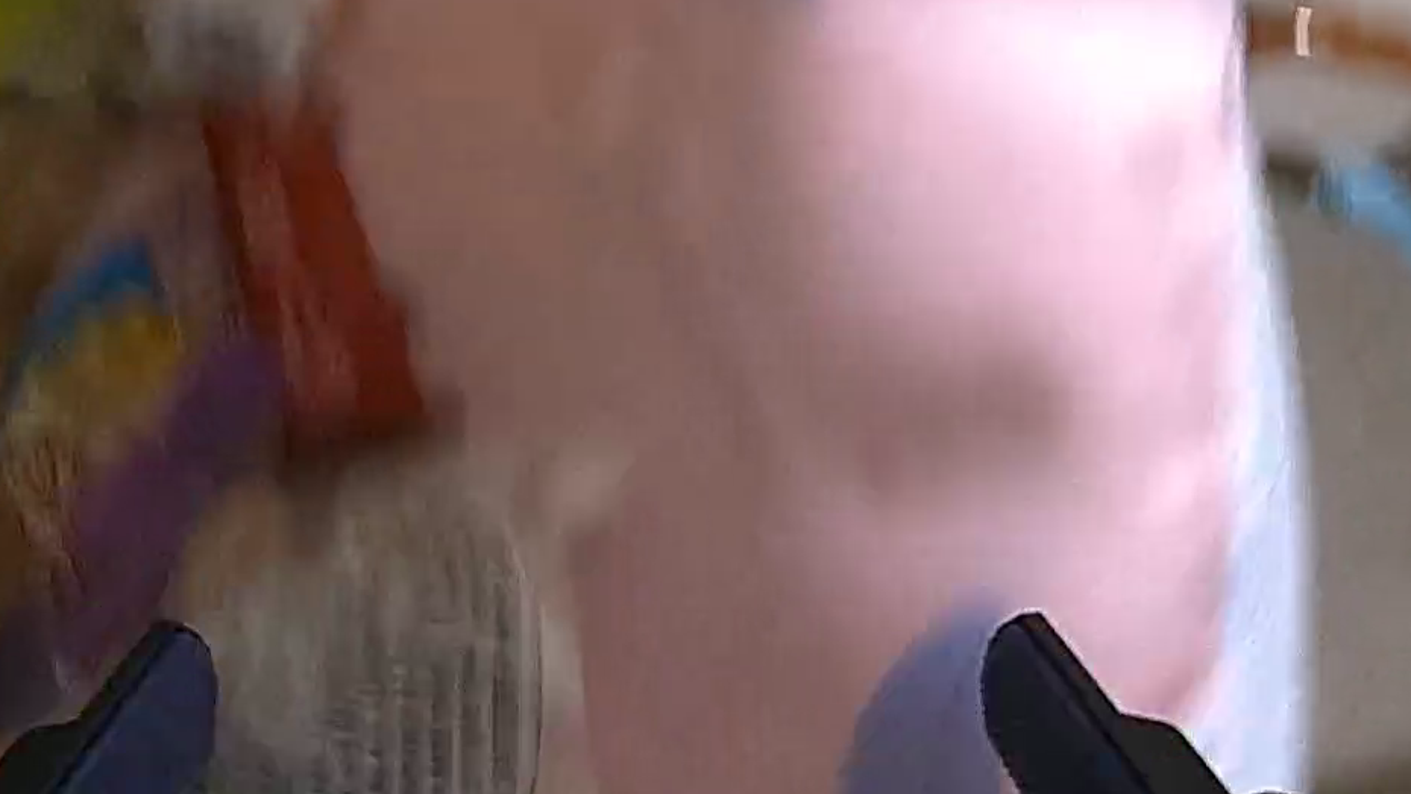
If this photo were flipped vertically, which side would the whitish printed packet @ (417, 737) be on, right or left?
Left
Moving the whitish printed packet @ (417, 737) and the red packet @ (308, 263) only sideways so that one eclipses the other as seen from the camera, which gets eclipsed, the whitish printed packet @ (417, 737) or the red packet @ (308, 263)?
The red packet
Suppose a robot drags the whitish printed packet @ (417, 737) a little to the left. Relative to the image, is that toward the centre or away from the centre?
Away from the centre
